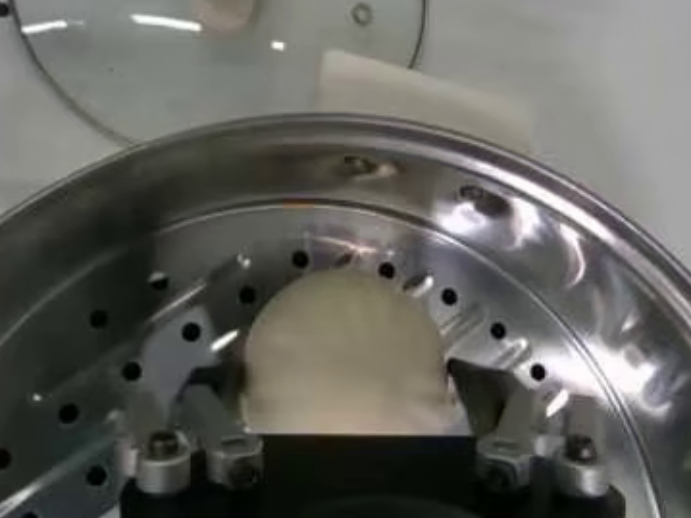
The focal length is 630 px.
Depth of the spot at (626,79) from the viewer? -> Roughly 48.5 cm
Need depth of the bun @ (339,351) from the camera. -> Roughly 22.7 cm
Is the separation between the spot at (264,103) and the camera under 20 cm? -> No
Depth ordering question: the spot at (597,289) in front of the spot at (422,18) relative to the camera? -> Yes
